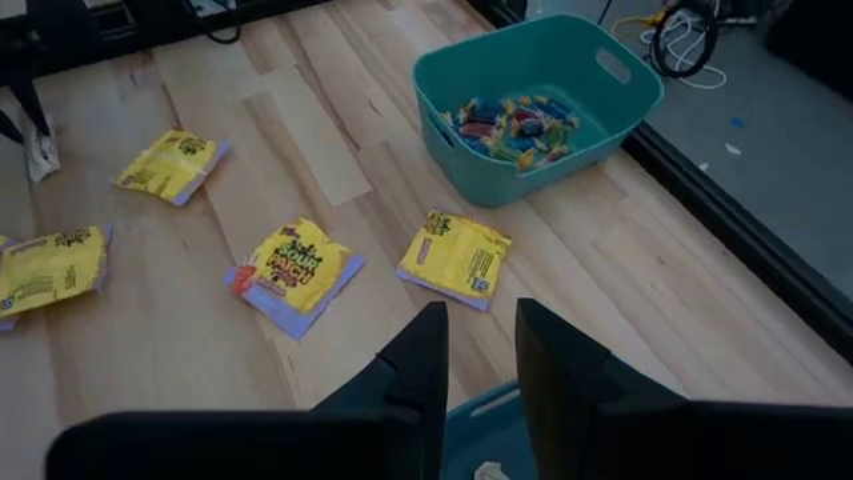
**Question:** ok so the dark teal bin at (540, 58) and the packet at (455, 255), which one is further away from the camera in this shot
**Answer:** The dark teal bin

